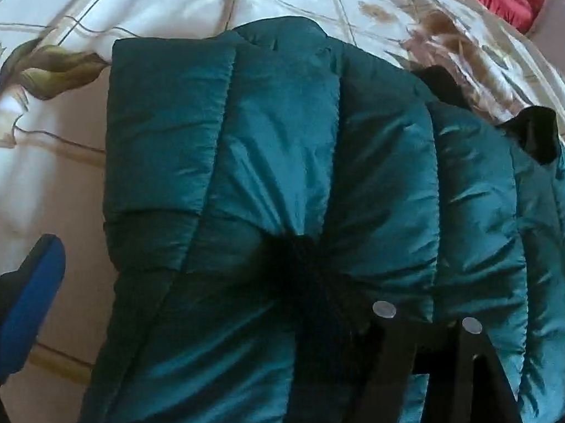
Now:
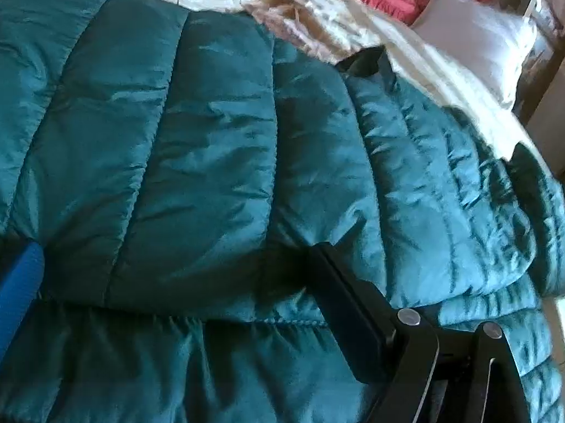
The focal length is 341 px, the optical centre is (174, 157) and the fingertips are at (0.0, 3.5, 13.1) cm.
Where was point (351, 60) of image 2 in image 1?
[523, 124]
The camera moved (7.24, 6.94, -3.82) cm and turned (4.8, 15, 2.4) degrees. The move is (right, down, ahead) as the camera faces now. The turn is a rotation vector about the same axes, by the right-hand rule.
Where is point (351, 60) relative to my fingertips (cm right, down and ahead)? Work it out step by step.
Same point in image 1: (523, 124)
Lens distortion: significant, but it mostly cancels in the depth
With the camera's turn undone = (523, 124) rotated by (-4.8, -15, -2.4) degrees = (374, 146)
Parallax in y = 146 - 60 = 86 px
Pixels from centre = 146 - 157 = -11 px
Depth = (focal length * move down - pixels from centre * move ahead) / parallax = (341 * 6.94 - (-11) * (-3.82)) / 86 = (2366.54 - 42.02) / 86 = 2324.52 / 86 = 27.0 cm
Right of the camera ~ 16.0 cm
Down from the camera ~ -8.8 cm
From the fingertips = (right, down, depth) - fingertips = (16.0, -8.8, 27.0) - (0.0, 3.5, 13.1) = (16.0, -12.3, 13.9) cm
Would the fingertips close on that exact spot? no
